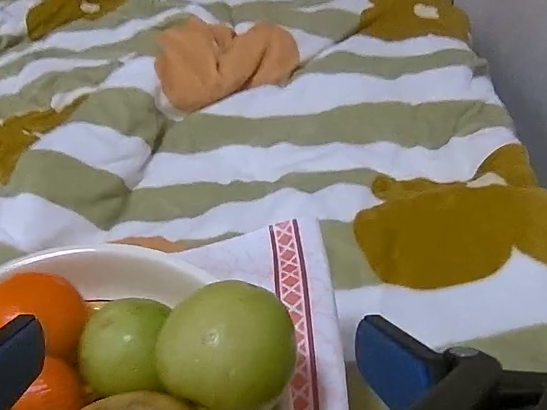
To fit around the green apple @ [226, 344], the fingers should spread 5 cm.
The green apple @ [226, 344] is at a depth of 19 cm.
